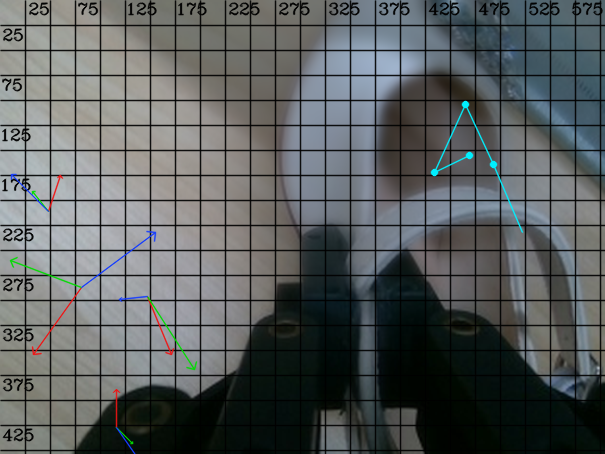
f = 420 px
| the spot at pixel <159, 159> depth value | 17 cm |
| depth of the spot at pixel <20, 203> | 16 cm |
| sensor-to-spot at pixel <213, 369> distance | 17 cm |
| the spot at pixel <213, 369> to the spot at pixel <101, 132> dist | 10 cm |
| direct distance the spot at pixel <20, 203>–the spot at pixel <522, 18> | 22 cm |
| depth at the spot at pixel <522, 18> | 18 cm |
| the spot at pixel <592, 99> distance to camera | 18 cm |
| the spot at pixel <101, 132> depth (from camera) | 16 cm |
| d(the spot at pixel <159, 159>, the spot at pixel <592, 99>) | 19 cm |
